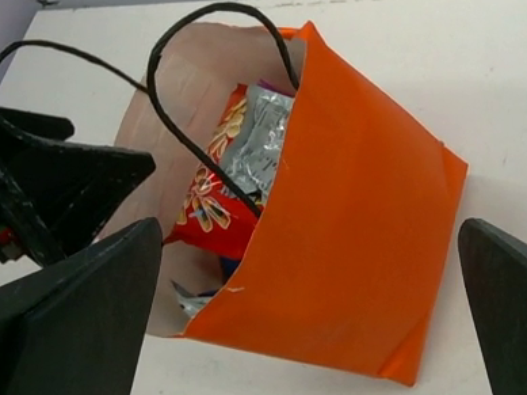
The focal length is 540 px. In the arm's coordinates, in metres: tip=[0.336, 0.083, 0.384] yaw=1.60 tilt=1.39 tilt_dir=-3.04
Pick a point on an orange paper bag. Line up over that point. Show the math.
Orange paper bag: pixel (332, 287)
Where the gripper would land: (463, 381)
Error right in the image ≈ -0.050 m
Error up in the image ≈ 0.033 m
Image right, in the arm's axes = (cos(yaw), sin(yaw)) = (cos(1.60), sin(1.60)) = (-0.029, 1.000)
Image up, in the arm's axes = (-sin(yaw), cos(yaw)) = (-1.000, -0.029)
Move = error right × image right + error up × image up = -0.050 × (-0.029, 1.000) + 0.033 × (-1.000, -0.029) = (-0.032, -0.051) m
New position = tip + move = (0.336, 0.083) + (-0.032, -0.051) = (0.304, 0.032) m
Distance to move = √((-0.032)² + (-0.051)²) = 0.060 m
Lined up already (within 0.02 m)? 0.060 ≥ 0.02, so no
